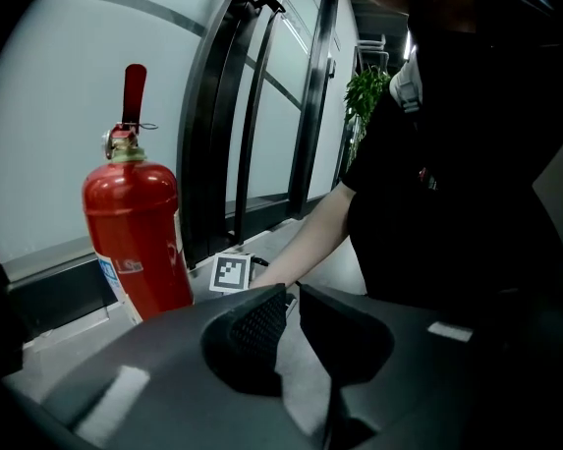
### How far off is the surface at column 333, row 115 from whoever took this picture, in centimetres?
approx. 128.3 centimetres

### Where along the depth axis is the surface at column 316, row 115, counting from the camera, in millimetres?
approx. 918 millimetres

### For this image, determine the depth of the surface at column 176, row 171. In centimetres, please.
approx. 36.6 centimetres

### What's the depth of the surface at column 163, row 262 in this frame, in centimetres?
approx. 16.8 centimetres

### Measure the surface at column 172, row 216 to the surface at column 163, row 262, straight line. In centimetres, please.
approx. 6.3 centimetres

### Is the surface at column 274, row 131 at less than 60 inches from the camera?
yes

